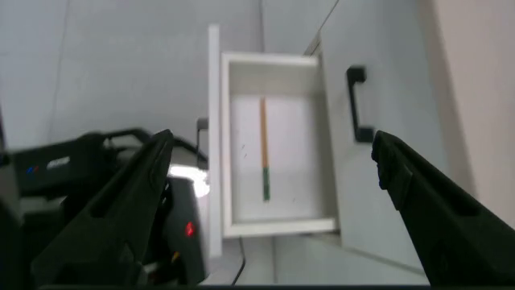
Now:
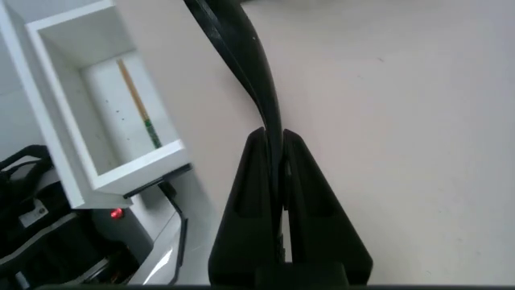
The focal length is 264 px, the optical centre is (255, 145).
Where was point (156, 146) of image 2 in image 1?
[265, 197]
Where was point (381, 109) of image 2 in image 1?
out of view
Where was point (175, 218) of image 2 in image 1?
[236, 257]
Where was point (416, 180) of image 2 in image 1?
out of view
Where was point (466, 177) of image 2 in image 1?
out of view
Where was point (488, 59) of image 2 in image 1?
out of view
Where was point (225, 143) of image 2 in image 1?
out of view
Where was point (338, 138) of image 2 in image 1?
out of view
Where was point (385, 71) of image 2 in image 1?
out of view
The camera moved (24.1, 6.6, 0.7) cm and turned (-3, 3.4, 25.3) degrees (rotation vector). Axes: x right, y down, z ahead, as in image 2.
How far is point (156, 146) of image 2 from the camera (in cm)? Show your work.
In image 1: (265, 197)
Lens distortion: small
Without the rotation = (265, 197) rotated by (3, -3.4, -25.3) degrees = (268, 177)
Disparity in x = 268 − 156 = 112 px
Pixels from centre = 268 − 255 = 13 px
Depth = (focal length × move right − pixels from centre × move ahead) / disparity = (264 × 24.1 − 13 × 0.7) / 112 = (6362.4 − 9.1) / 112 = 6353.3 / 112 = 56.7 cm
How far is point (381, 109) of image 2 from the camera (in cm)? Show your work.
In image 1: out of view, so can't triangulate
Estimated depth ≈ 18.1 cm
